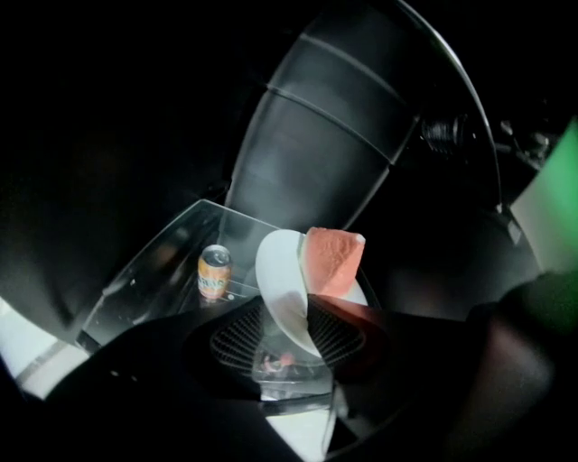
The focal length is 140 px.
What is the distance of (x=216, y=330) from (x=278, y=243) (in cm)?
10.0

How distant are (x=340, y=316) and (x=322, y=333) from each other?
0.088ft

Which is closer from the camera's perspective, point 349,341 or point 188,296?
point 349,341

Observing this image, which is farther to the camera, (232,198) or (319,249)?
(232,198)

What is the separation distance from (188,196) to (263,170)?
0.151 metres

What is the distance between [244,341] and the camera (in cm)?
6.8

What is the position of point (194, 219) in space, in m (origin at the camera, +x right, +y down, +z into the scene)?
(-0.154, -0.018, 0.195)

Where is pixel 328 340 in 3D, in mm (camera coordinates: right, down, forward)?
(24, 69, 70)

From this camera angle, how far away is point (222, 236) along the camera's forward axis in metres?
0.265

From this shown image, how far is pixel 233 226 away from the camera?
0.837 feet

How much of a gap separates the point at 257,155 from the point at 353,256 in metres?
0.242

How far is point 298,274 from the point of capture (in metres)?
0.135

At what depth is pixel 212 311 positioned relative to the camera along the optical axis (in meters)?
0.062

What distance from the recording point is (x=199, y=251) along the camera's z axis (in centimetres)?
24.1

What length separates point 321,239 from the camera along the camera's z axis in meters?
0.139

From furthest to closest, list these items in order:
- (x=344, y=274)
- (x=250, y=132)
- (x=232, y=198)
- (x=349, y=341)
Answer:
1. (x=232, y=198)
2. (x=250, y=132)
3. (x=344, y=274)
4. (x=349, y=341)

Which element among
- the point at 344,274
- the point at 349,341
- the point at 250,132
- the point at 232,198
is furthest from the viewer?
the point at 232,198

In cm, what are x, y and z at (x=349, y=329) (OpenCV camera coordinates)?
(2.9, 4.9, 5.5)

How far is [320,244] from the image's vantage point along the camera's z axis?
5.42 inches

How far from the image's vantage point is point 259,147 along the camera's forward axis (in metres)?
0.233

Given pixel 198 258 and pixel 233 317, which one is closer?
pixel 233 317

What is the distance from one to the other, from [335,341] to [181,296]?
29.2 centimetres
